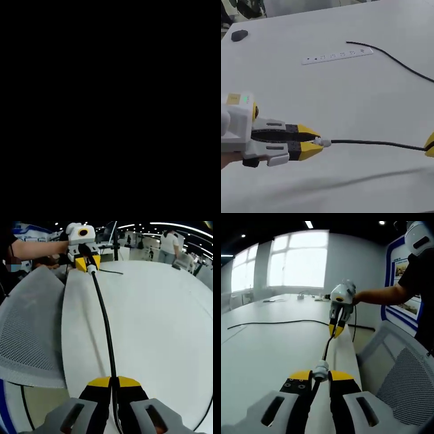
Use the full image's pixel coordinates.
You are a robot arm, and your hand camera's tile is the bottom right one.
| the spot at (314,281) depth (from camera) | 2.18 m |
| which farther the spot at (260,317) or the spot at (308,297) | the spot at (308,297) |
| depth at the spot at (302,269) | 2.05 m |
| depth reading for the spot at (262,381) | 0.17 m |
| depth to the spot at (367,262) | 1.76 m |
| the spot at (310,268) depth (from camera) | 2.03 m |
